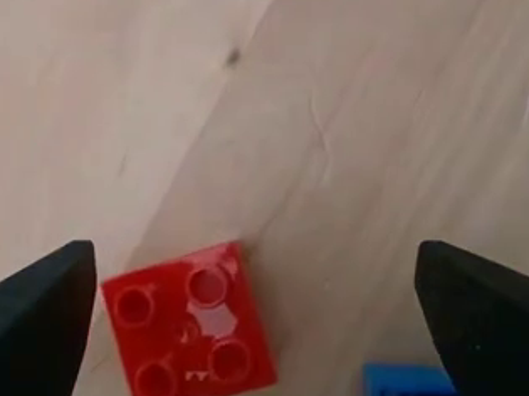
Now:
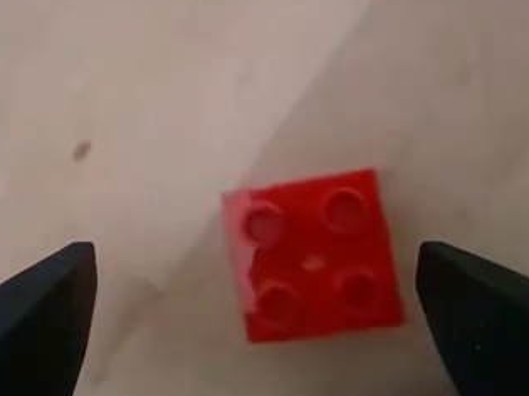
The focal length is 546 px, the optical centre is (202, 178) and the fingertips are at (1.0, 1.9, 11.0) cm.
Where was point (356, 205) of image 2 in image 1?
[224, 278]
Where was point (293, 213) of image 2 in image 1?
[168, 292]
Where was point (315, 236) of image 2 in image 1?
[188, 311]
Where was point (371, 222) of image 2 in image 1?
[238, 293]
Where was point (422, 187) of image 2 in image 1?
[289, 250]
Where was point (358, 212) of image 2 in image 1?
[226, 284]
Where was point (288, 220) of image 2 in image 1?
[163, 299]
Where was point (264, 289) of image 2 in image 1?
[143, 368]
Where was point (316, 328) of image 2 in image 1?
out of view
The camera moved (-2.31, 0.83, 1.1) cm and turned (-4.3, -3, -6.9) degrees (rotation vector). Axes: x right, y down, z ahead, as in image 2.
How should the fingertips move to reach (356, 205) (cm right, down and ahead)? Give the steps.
In image 1: (224, 278)
Lens distortion: small
Corrected for the turn = (224, 278) rotated by (4.3, 3, 6.9) degrees = (243, 240)
Shift in x = 243 - 356 = -113 px
Pixels from centre = 243 - 202 = 41 px
Depth = (focal length * move right - pixels from centre * move ahead) / shift = (546 * (-2.31) - 41 * 1.1) / (-113) = (-1261.26 - 45.1) / (-113) = -1306.36 / (-113) = 11.6 cm
Right of the camera = (x - centre x) * depth / focal length = (356 - 202) * 11.6 / 546 = 3.3 cm
Down from the camera = (y - centre y) * depth / focal length = (205 - 178) * 11.6 / 546 = 0.6 cm
From the fingertips = (right, down, depth) - fingertips = (3.3, 0.6, 11.6) - (1.0, 1.9, 11.0) = (2.3, -1.3, 0.6) cm
If I closed now, would that point be between the fingertips? maybe
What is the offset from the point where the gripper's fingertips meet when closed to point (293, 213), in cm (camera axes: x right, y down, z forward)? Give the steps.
In image 1: (168, 292)
Lens distortion: small
Corrected for the turn = (168, 292) rotated by (4.3, 3, 6.9) degrees = (186, 247)
Shift in x = 186 - 293 = -107 px
Pixels from centre = 186 - 202 = -16 px
Depth = (focal length * move right - pixels from centre * move ahead) / shift = (546 * (-2.31) - (-16) * 1.1) / (-107) = (-1261.26 - (-17.6)) / (-107) = -1243.66 / (-107) = 11.6 cm
Right of the camera = (x - centre x) * depth / focal length = (293 - 202) * 11.6 / 546 = 1.9 cm
Down from the camera = (y - centre y) * depth / focal length = (213 - 178) * 11.6 / 546 = 0.7 cm
From the fingertips = (right, down, depth) - fingertips = (1.9, 0.7, 11.6) - (1.0, 1.9, 11.0) = (0.9, -1.2, 0.6) cm
If I closed now, would that point be between the fingertips? maybe
